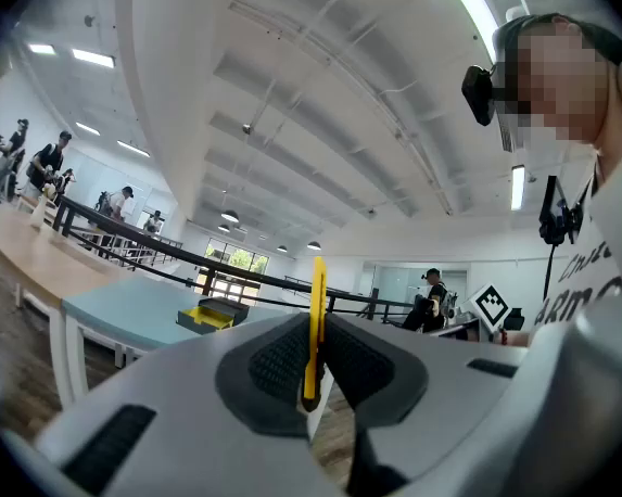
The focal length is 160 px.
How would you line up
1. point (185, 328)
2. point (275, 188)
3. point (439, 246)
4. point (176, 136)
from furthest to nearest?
point (275, 188), point (439, 246), point (176, 136), point (185, 328)

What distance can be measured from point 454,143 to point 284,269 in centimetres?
594.8

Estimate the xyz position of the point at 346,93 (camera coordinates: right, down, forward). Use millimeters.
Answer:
(502, -2222, 1758)

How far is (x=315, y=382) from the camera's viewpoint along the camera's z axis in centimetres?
9.6

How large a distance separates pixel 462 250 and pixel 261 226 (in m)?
6.661

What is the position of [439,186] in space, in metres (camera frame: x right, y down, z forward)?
(2.648, -1.262, 2.710)

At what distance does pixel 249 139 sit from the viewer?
3054 mm

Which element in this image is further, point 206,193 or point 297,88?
point 206,193

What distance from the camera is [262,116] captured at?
250.6 cm

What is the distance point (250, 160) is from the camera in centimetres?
373.8

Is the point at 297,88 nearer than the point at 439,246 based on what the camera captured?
Yes

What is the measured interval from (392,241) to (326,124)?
12.706ft

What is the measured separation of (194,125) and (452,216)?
6421 millimetres

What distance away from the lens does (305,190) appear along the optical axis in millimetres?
4571

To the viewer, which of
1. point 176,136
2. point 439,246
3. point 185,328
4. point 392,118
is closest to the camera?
point 185,328

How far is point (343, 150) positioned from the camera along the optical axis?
2854mm

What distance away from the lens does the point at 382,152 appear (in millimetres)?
2673

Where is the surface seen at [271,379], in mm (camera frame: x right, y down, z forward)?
(-19, 65, 69)

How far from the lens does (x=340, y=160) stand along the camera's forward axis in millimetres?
3238

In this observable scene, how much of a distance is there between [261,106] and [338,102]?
50.57 inches

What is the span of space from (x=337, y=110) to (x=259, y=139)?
188.3 cm

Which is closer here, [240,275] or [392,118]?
[240,275]

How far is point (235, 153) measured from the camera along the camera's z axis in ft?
11.734
